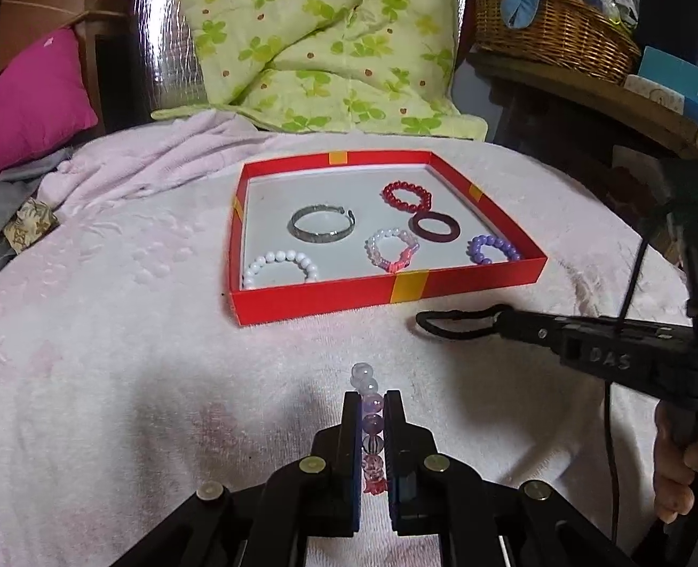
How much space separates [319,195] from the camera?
1.221ft

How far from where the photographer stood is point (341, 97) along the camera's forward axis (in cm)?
73.5

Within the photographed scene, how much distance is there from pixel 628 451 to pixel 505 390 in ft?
0.379

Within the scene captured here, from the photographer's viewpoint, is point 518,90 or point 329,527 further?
point 518,90

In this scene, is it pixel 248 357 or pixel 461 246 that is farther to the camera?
pixel 461 246

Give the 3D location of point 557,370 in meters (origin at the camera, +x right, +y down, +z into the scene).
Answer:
(0.152, 0.060, 0.198)

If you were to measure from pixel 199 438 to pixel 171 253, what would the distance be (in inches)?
7.92

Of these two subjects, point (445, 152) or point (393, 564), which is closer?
point (393, 564)

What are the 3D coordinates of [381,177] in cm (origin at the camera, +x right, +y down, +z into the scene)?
(4.1, -14.0, 41.6)

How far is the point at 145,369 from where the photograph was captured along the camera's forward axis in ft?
0.629

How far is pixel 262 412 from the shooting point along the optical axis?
177mm

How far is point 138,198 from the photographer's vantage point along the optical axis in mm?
437

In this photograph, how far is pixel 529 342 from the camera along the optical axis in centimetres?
17.5

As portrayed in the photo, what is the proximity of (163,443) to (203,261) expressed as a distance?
0.175 m

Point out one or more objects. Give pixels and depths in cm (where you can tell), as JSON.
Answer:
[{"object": "pink bracelet", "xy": [370, 430]}, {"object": "blanket", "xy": [100, 404], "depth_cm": 16.6}, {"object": "red tray", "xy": [314, 302], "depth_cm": 22.7}]

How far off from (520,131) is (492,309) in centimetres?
111.0

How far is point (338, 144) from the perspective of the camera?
0.571 m

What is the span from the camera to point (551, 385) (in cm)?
18.9
